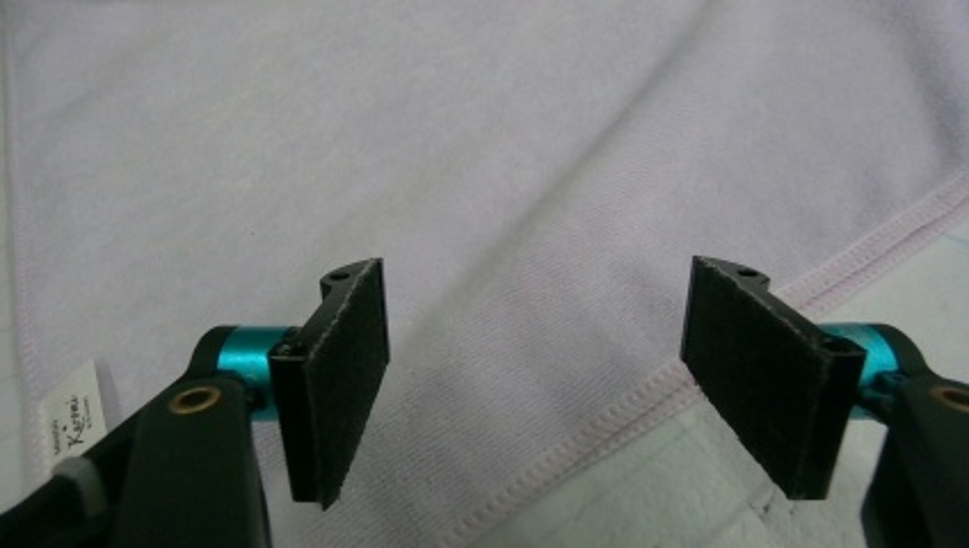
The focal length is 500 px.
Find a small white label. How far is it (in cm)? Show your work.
Pixel: (71, 414)
Edges: (42, 420), (100, 409)
Span in pixels = sqrt((100 - 42)**2 + (420 - 409)**2) = 59 px
Real span ~ 1.6 cm
Distance = focal length * real span / span in pixels = 500 * 1.6 / 59 = 13.6 cm
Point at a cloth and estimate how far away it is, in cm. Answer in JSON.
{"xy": [533, 147], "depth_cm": 18.2}
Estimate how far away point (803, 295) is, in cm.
14.3
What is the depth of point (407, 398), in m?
0.13
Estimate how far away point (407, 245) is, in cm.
16.0
